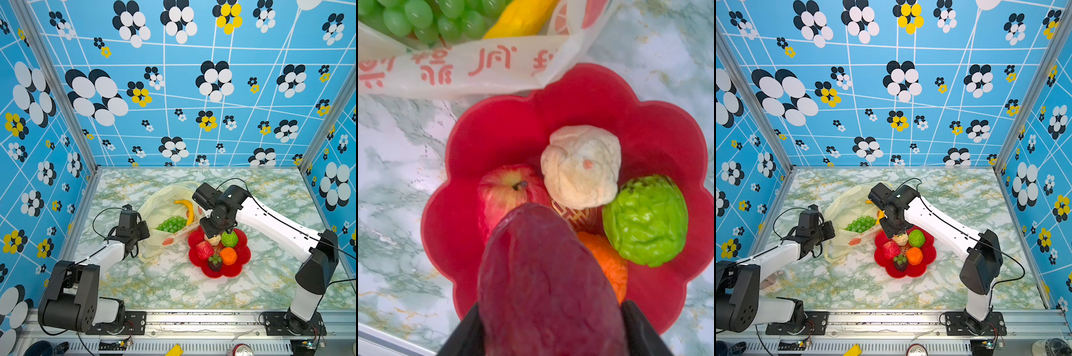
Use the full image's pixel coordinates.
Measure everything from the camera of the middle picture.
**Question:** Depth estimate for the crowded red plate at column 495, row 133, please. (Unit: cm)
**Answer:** Roughly 21.0 centimeters.

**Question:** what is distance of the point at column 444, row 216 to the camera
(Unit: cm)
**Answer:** Roughly 21.6 centimeters.

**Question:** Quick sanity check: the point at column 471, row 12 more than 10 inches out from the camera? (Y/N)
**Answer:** N.

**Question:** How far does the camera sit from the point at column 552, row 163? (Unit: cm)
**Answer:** Roughly 18.9 centimeters.

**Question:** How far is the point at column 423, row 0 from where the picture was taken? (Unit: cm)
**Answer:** Roughly 18.0 centimeters.

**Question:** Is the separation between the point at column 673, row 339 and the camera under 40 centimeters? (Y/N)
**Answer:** Y.

